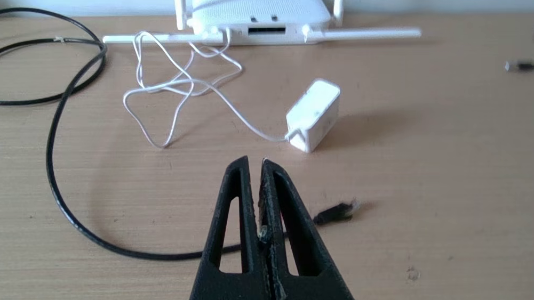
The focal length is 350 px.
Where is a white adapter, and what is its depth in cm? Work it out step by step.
Pixel: (313, 112)
Edge pixels: (290, 143), (337, 86)
Size in pixels = sqrt((337 - 290)^2 + (143 - 86)^2) = 74 px
True size ≈ 6.8 cm
Distance from the camera = focal length * true size / size in pixels = 350 * 6.8 / 74 = 32.2 cm
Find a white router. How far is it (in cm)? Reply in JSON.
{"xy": [268, 16], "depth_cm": 46.8}
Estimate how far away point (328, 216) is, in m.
0.291
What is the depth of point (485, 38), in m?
0.477
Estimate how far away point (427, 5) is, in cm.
55.2
